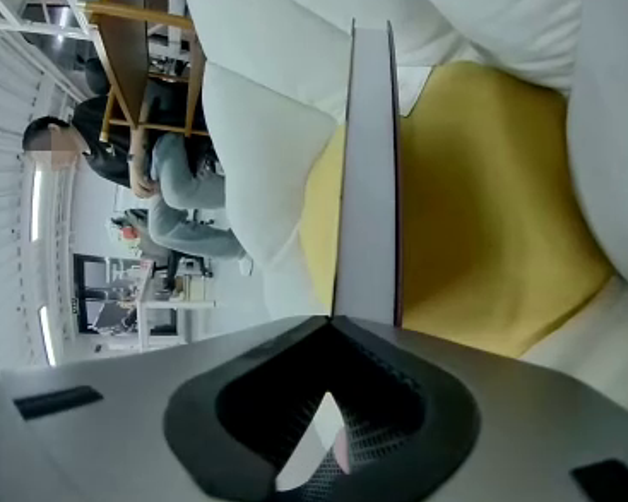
excess range of the spot at pixel <242, 177> relative to the spot at pixel <550, 113>:
31.2 centimetres
lens-to-spot at pixel <274, 148> distance:
39.2 centimetres
true distance the spot at pixel <476, 139> to the spot at pixel <290, 43>:
25.9 centimetres
